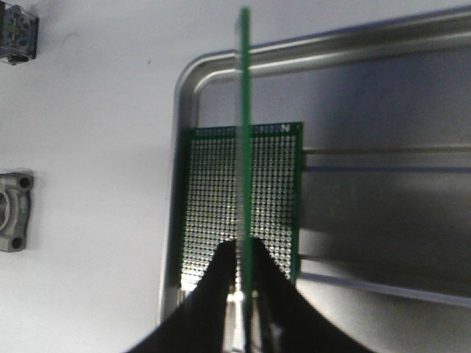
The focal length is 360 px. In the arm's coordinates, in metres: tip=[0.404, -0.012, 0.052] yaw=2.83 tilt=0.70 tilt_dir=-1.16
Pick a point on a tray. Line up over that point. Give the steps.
Tray: pixel (383, 51)
Going straight down, the gripper lands at: (282, 255)
Error right in the image ≈ 0.045 m
Error up in the image ≈ 0.075 m
Image right, in the arm's axes = (cos(yaw), sin(yaw)) = (cos(2.83), sin(2.83)) = (-0.952, 0.307)
Image up, in the arm's axes = (-sin(yaw), cos(yaw)) = (-0.307, -0.952)
Move = error right · image right + error up · image up = 0.045 · (-0.952, 0.307) + 0.075 · (-0.307, -0.952) = (-0.066, -0.058) m
Target = tip + move = (0.404, -0.012) + (-0.066, -0.058) = (0.338, -0.070) m
Length of the move = √((-0.066)² + (-0.058)²) = 0.088 m
Lined up already (within 0.02 m)? 0.088 ≥ 0.02, so no
